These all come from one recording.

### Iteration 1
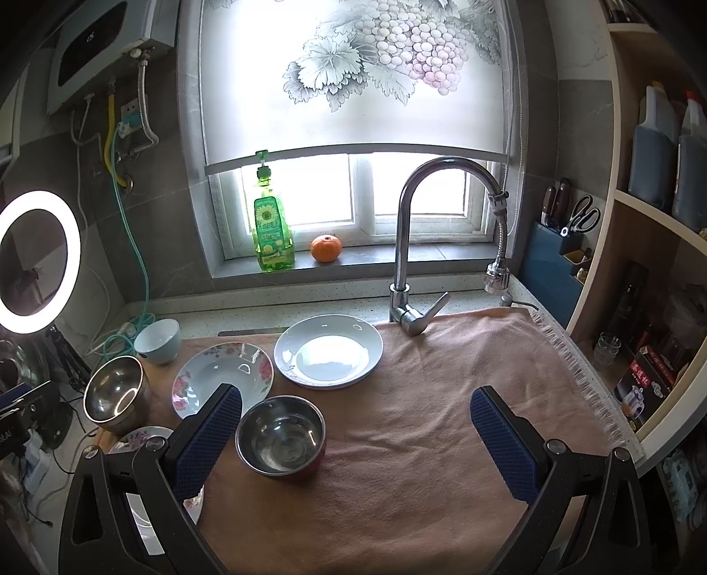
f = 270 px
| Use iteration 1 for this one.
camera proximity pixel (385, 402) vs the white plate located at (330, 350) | Pixel (385, 402) |
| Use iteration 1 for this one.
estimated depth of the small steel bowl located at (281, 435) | 31.7 cm |

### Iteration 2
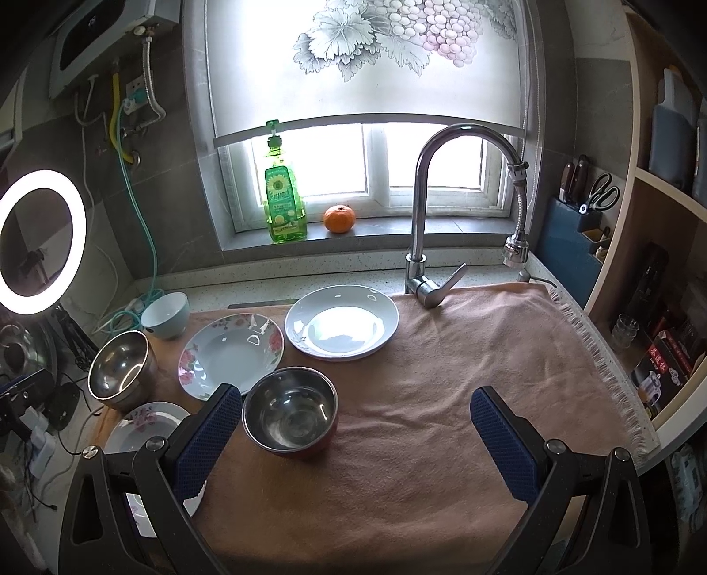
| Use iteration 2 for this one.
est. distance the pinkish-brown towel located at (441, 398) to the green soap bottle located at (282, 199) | 48.7 cm |

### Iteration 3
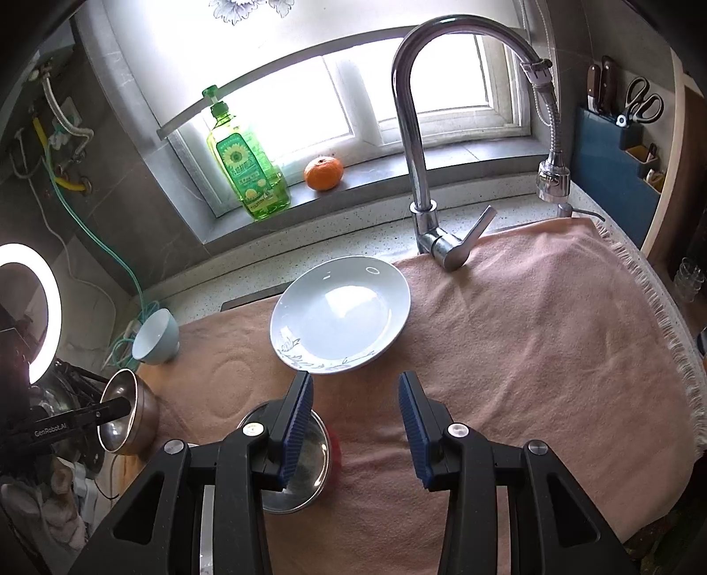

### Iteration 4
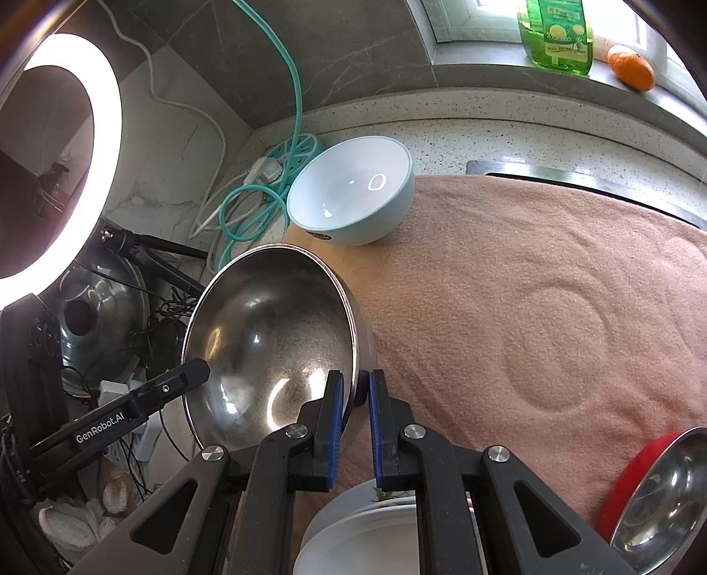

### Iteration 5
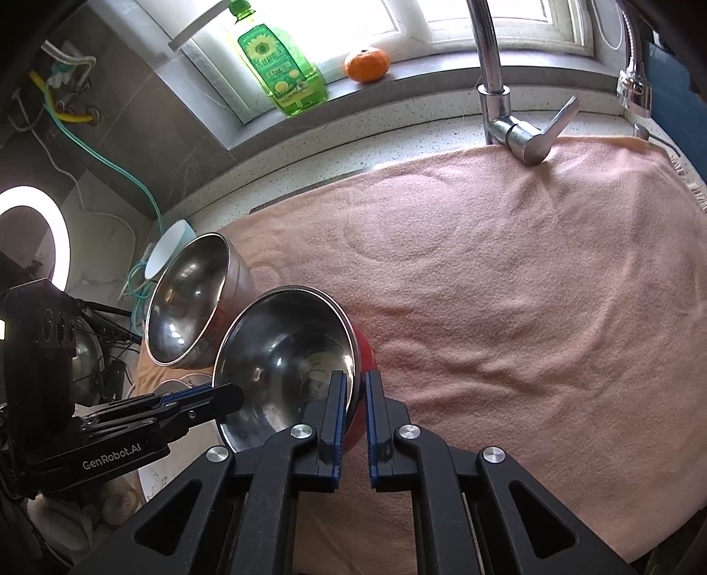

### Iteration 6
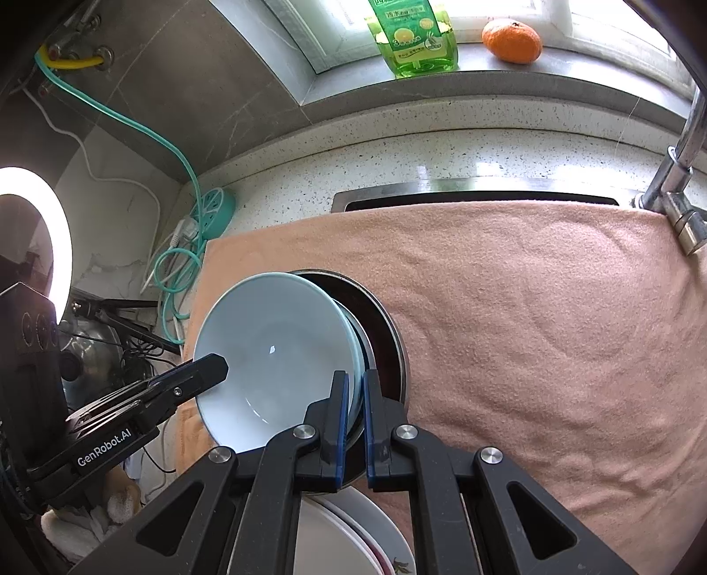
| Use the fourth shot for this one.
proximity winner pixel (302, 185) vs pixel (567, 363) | Pixel (567, 363) |
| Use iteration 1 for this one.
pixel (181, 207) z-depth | 51.0 cm |
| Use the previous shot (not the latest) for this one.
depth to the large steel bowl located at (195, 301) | 27.1 cm |
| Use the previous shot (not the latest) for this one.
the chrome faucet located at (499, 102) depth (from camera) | 19.8 cm |
